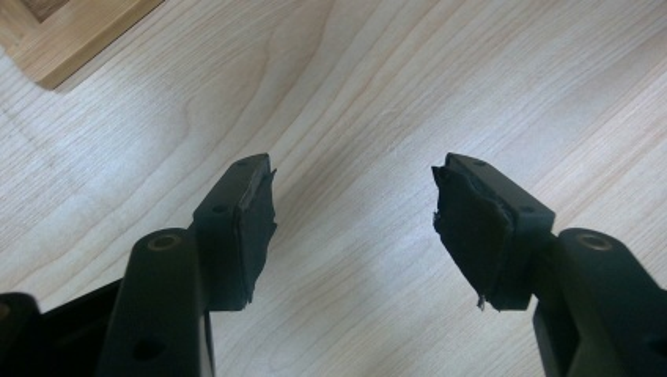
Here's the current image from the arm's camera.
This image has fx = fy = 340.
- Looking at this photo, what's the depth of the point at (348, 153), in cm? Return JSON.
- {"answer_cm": 17.4}
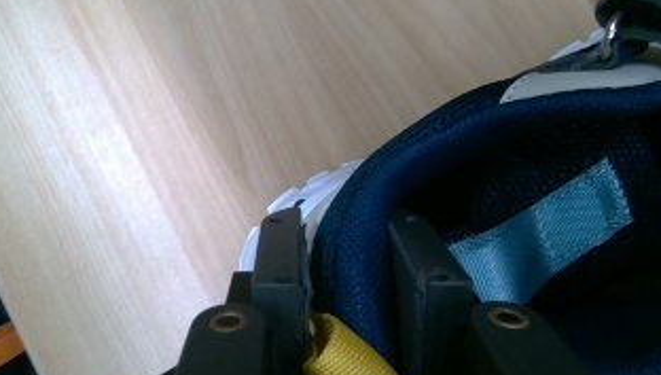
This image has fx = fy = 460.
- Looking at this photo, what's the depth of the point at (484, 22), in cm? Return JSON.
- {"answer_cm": 22.3}
